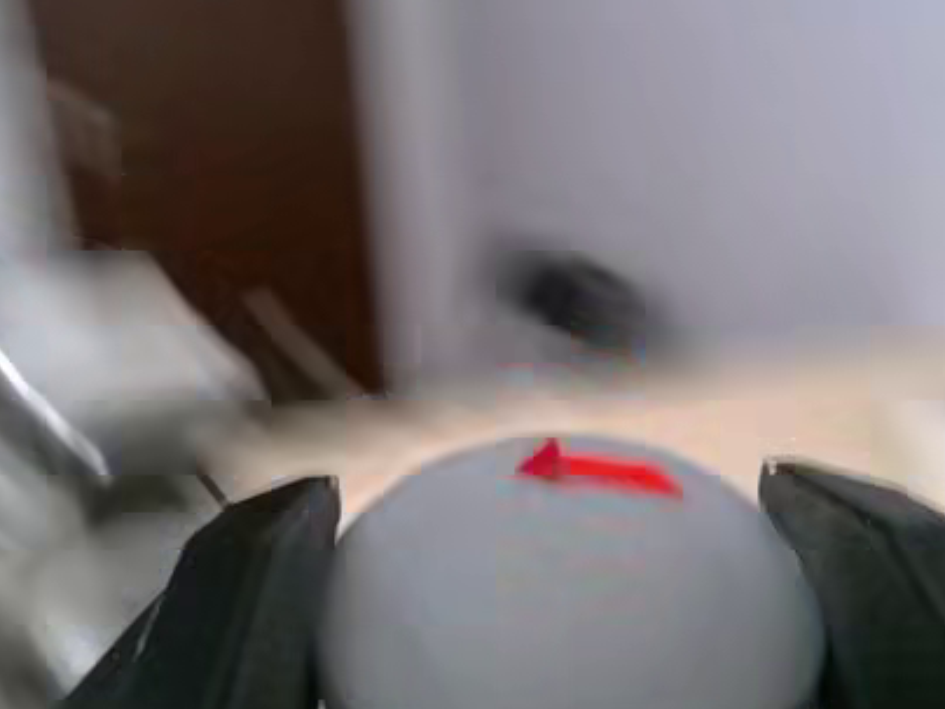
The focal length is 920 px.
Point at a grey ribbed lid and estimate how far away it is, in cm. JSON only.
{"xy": [571, 665], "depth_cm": 7.7}
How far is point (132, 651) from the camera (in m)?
0.07
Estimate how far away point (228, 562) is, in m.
0.07
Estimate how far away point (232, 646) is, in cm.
6.6
